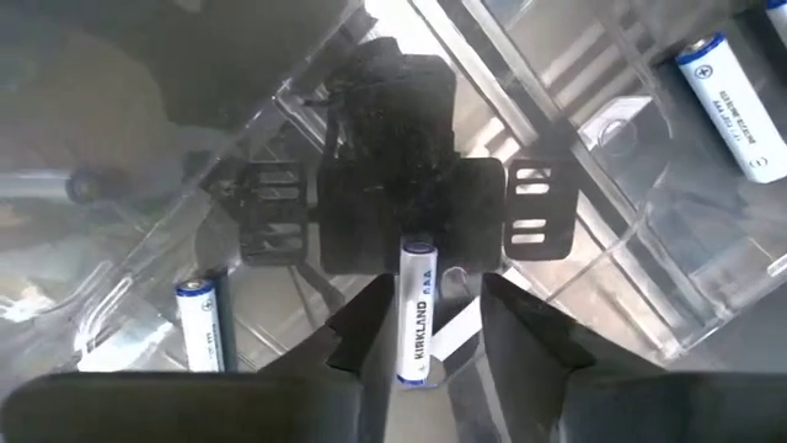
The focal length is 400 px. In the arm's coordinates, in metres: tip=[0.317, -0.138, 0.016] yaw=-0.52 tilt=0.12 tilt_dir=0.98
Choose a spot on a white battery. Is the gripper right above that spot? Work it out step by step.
White battery: at (711, 69)
Where the gripper would land: (432, 286)
Gap right in the picture ≈ 0.070 m
Gap up in the picture ≈ 0.059 m
Picture right, in the arm's axes = (cos(yaw), sin(yaw)) = (cos(-0.52), sin(-0.52)) = (0.868, -0.497)
Picture up, in the arm's axes = (-sin(yaw), cos(yaw)) = (0.497, 0.868)
Move = gap right * picture right + gap up * picture up = 0.070 * (0.868, -0.497) + 0.059 * (0.497, 0.868) = (0.090, 0.016) m
Goal = tip + move = (0.317, -0.138) + (0.090, 0.016) = (0.407, -0.122) m
Length of the move = sqrt(0.090^2 + 0.016^2) = 0.091 m
Lined up (within 0.02 m)? 0.091 >= 0.02, so no
